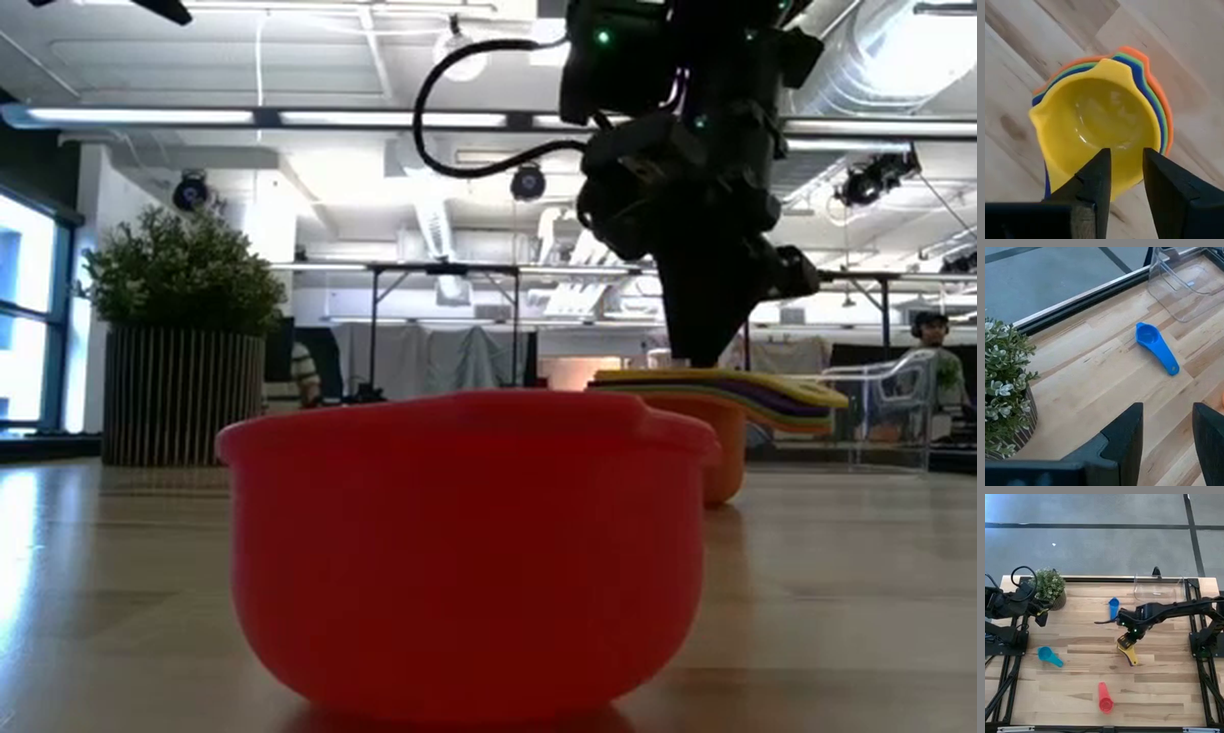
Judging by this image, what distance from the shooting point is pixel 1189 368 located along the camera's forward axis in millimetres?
497

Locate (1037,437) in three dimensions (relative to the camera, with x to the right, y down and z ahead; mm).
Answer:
(-106, 116, 407)

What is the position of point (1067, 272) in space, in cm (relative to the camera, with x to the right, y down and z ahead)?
(-26.0, -69.1, 183.6)

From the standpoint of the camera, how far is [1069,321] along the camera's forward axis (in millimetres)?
530

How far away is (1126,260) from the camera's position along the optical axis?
1976mm

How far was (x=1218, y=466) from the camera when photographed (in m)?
0.070

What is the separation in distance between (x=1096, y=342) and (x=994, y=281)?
1.493 m

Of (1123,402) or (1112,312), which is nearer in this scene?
(1123,402)

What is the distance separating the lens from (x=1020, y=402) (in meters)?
0.268

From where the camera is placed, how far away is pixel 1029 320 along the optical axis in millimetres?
503

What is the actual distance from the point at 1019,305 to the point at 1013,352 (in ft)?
4.911

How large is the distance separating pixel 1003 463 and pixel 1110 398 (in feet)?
1.362

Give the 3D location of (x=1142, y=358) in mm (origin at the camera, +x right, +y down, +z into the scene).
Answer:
(83, -18, 501)

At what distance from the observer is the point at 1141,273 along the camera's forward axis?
61.6 centimetres

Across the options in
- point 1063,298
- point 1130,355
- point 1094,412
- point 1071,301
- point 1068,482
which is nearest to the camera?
point 1068,482

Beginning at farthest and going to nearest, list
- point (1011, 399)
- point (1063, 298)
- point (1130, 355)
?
1. point (1063, 298)
2. point (1130, 355)
3. point (1011, 399)

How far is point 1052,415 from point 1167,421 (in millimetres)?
208

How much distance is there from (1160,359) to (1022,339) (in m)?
0.282

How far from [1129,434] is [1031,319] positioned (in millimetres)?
471

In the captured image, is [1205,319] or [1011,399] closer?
[1011,399]

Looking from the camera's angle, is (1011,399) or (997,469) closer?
(997,469)

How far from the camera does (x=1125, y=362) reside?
0.492 metres

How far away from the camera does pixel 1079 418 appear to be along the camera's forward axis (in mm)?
426
